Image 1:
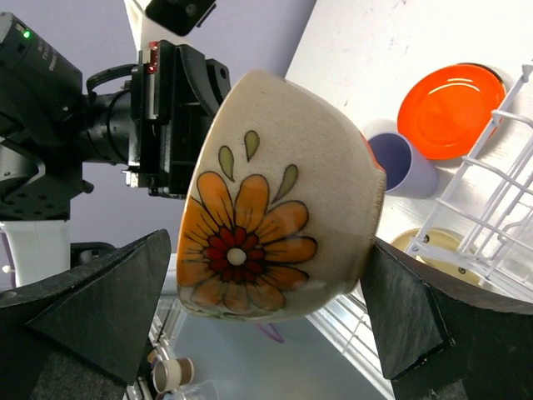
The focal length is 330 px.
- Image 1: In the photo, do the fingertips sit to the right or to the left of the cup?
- left
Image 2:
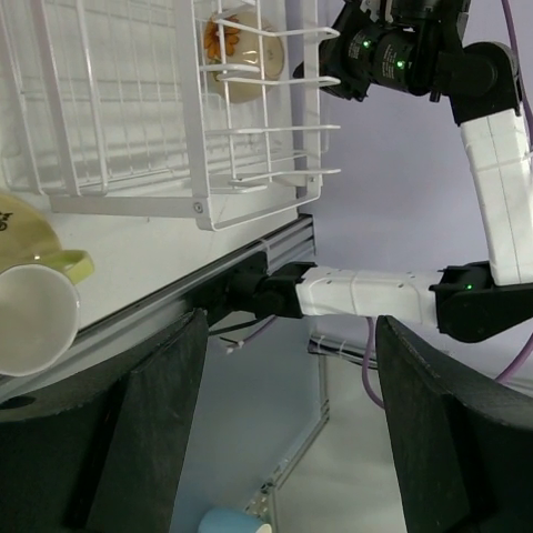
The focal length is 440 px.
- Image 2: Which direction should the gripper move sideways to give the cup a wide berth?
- right
